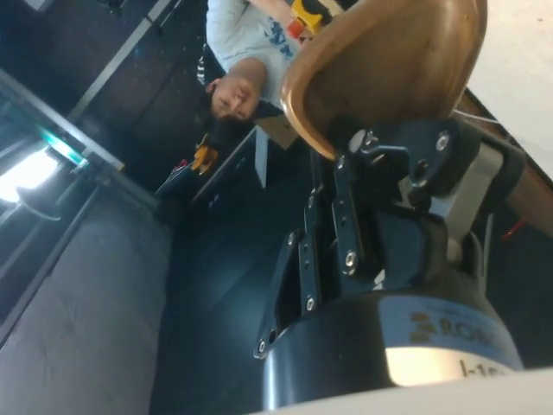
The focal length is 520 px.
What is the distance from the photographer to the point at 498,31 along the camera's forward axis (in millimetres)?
532

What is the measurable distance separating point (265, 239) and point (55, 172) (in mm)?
1910

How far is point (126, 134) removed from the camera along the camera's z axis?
461.6 cm

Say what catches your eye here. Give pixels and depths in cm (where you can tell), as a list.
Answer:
- cup (389, 60)
- person (238, 52): 188.2 cm

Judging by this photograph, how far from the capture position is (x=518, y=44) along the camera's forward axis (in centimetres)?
52.1

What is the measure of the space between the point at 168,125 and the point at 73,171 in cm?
90.6

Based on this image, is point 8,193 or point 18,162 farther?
point 18,162

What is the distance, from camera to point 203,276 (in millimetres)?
3558

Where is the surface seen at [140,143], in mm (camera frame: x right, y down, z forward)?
(-1224, -654, 4665)

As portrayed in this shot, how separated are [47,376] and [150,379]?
66.9 centimetres

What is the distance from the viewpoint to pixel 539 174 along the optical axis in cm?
104.0

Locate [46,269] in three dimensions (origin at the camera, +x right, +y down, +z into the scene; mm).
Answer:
(-1353, 305, 3083)

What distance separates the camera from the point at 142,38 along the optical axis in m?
4.372

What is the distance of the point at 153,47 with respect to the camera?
14.528 ft

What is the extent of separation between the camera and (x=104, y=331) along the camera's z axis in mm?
3058

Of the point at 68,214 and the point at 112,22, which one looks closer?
the point at 68,214

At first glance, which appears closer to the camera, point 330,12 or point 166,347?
point 330,12

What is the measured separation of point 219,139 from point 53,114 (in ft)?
9.269
